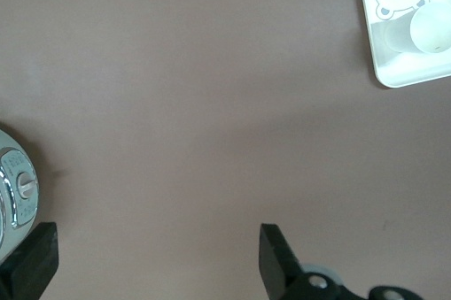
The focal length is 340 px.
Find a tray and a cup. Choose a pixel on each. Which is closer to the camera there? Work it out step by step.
Tray: pixel (391, 68), depth: about 58.7 cm
Cup: pixel (433, 29), depth: about 52.2 cm
Depths: 52.2 < 58.7
Answer: cup
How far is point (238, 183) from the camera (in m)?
0.607
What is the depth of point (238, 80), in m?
0.591
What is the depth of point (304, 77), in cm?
59.1
